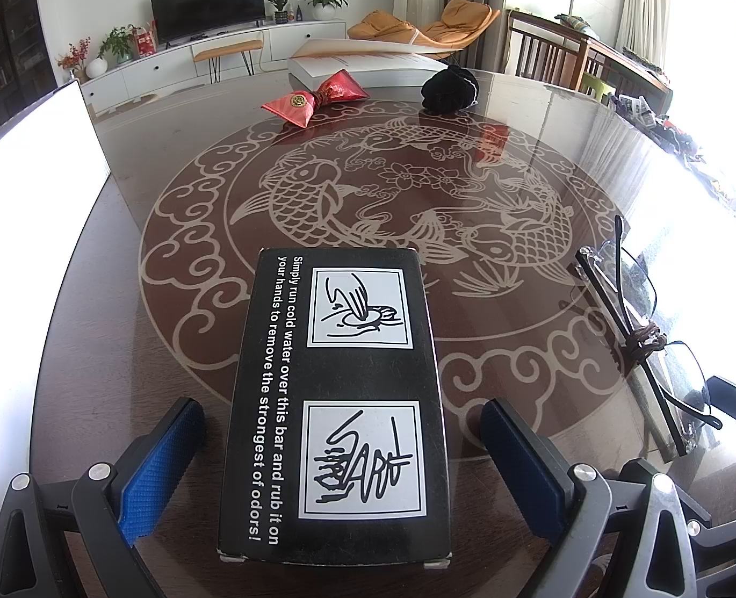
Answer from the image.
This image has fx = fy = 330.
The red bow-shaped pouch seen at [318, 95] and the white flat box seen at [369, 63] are 14.3 cm apart.
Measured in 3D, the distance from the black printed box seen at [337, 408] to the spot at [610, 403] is 13.1 cm.
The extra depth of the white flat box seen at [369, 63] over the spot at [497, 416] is 24.4 cm.
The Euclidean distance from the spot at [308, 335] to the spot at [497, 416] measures 6.7 cm.
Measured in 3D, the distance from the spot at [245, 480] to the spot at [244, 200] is 16.7 cm.
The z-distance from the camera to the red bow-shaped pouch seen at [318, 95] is 26.6 cm.
